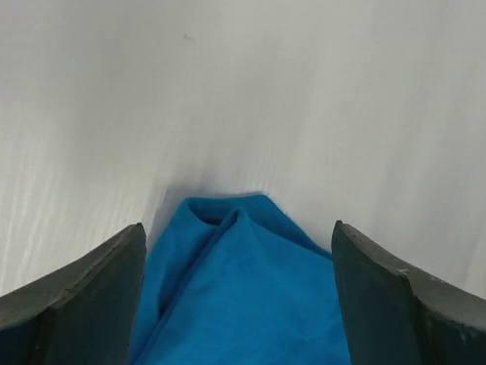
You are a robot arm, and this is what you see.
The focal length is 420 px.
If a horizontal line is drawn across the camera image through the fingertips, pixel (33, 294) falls below it.
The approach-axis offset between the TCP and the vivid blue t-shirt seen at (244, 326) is 1.9 centimeters.
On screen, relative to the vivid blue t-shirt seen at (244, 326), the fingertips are higher.
